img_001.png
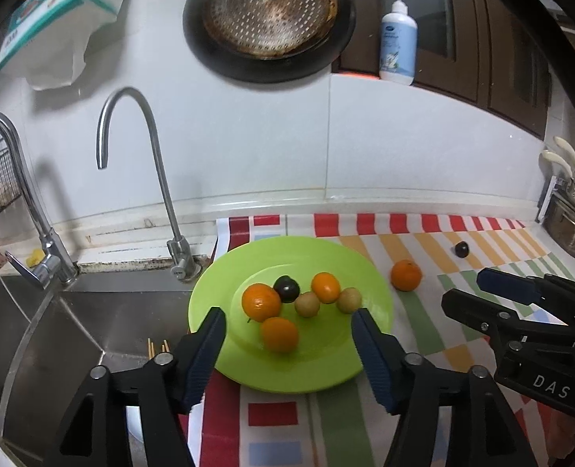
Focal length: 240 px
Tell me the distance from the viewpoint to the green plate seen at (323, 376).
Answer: 17.6 centimetres.
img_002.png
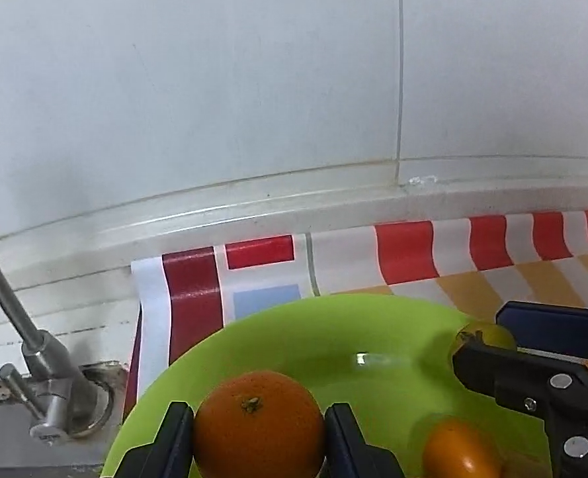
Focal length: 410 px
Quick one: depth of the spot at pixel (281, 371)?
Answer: 18.8 centimetres.
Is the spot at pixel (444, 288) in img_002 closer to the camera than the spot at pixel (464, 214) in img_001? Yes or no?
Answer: Yes.
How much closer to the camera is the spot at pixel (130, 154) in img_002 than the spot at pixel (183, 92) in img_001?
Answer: 5.8 centimetres.
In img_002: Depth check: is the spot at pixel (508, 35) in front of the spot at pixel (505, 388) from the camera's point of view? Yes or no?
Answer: No.
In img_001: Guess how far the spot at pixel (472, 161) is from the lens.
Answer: 37.2 centimetres.
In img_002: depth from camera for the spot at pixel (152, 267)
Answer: 23.9 centimetres.
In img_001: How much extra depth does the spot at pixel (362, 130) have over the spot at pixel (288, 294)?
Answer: 8.7 centimetres.
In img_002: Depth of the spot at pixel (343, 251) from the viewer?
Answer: 25.8 centimetres.
